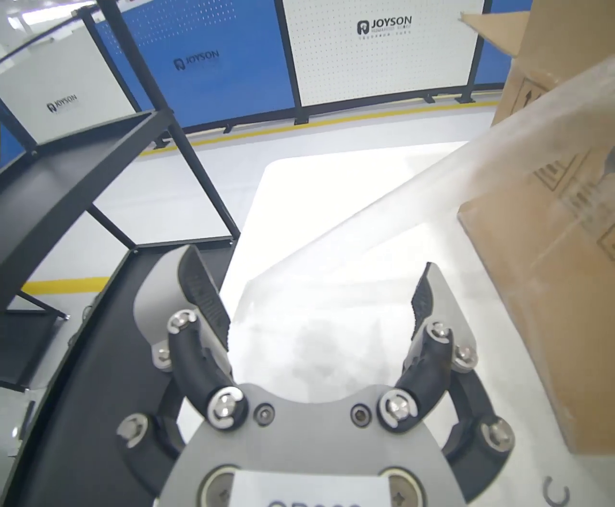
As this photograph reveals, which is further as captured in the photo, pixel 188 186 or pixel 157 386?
pixel 188 186

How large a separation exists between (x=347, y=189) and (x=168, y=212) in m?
1.572

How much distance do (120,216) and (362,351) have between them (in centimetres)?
201.1

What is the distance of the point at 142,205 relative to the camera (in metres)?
1.621

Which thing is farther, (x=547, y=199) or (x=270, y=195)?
(x=270, y=195)

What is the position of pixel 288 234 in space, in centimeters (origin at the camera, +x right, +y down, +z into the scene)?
(-3.4, -2.5, 30.2)

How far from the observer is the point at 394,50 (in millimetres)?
1706

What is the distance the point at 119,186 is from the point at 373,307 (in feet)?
8.067

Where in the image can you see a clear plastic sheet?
(432,192)

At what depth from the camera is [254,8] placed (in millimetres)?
1525

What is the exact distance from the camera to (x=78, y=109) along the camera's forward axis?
195.1 centimetres

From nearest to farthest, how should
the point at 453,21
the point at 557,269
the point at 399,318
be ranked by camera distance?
the point at 557,269, the point at 399,318, the point at 453,21

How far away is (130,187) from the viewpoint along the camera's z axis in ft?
5.999

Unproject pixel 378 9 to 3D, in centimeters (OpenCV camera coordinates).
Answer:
(45.9, -175.3, 152.2)

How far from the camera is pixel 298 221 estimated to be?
1.038ft

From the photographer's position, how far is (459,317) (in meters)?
0.090

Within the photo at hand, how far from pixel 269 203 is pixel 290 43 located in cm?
205.0

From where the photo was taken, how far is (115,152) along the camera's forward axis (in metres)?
0.298
